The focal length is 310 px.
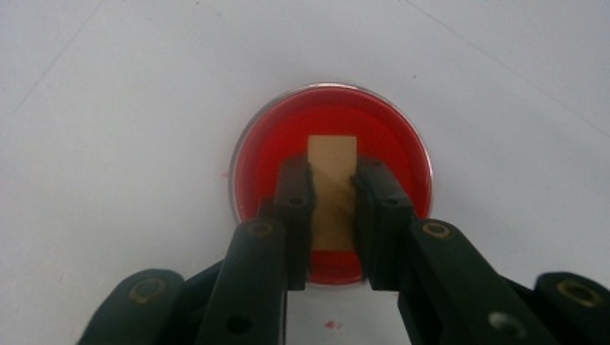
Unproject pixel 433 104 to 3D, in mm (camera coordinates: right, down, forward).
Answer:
(59, -31, 142)

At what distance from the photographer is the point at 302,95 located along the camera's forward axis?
0.119 meters

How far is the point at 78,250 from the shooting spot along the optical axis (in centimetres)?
12.1

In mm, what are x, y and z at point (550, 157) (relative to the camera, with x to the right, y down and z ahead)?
(115, -7, 146)

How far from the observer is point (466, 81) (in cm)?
14.4

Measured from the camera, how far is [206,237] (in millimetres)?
127

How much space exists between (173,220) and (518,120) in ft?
0.527

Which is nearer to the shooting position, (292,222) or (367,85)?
(292,222)

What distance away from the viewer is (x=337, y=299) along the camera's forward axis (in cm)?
12.9

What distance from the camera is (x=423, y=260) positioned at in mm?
63

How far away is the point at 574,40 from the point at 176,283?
20.1 cm

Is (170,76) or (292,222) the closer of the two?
(292,222)

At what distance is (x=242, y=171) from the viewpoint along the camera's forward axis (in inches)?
4.61

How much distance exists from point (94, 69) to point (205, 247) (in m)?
0.087

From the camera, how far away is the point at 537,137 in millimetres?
146

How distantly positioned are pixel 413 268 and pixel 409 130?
0.223 ft

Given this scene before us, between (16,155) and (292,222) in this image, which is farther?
(16,155)

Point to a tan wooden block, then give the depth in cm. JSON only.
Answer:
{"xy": [333, 168], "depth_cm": 9.1}
